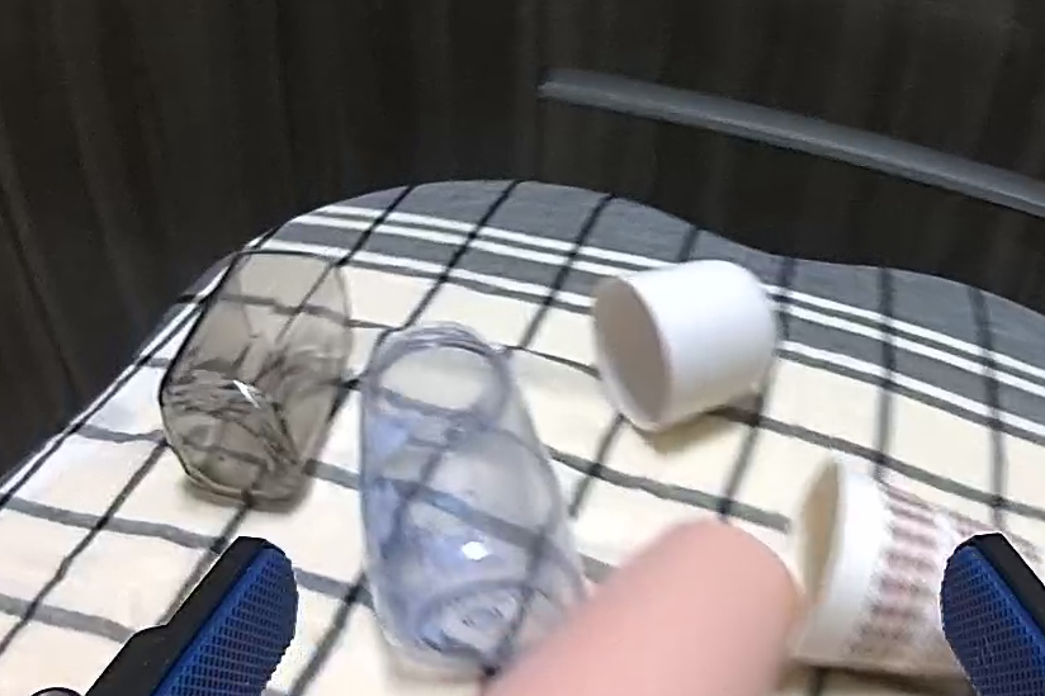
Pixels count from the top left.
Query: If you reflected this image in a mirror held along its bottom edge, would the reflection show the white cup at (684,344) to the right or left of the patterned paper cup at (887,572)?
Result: left
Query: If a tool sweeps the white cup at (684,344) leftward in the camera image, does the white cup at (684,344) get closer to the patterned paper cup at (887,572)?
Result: no
